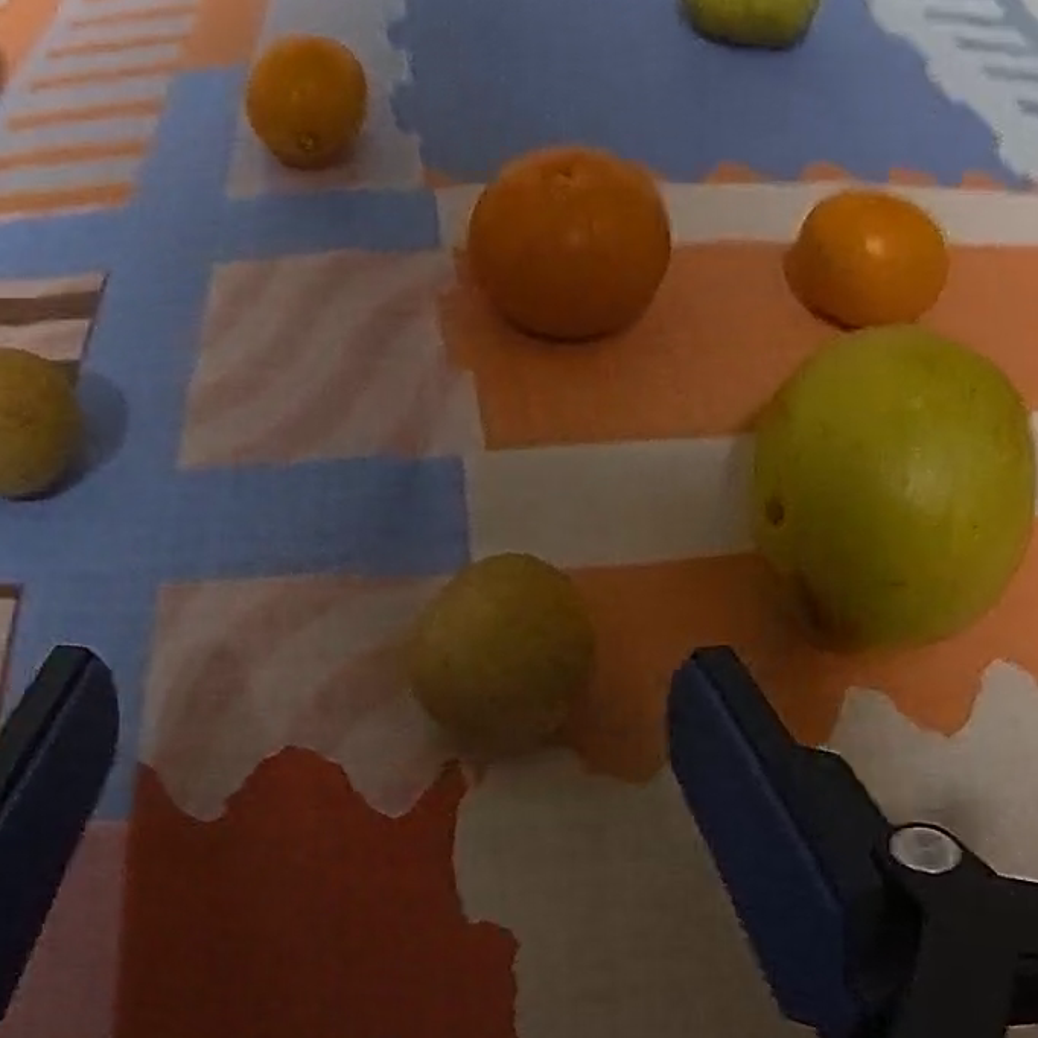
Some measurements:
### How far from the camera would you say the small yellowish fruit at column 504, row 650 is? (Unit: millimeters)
120mm

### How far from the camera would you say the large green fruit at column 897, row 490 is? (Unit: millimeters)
112mm

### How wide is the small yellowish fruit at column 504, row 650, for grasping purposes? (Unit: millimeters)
27mm

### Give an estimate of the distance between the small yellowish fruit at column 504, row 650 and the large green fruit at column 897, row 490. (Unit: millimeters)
57mm

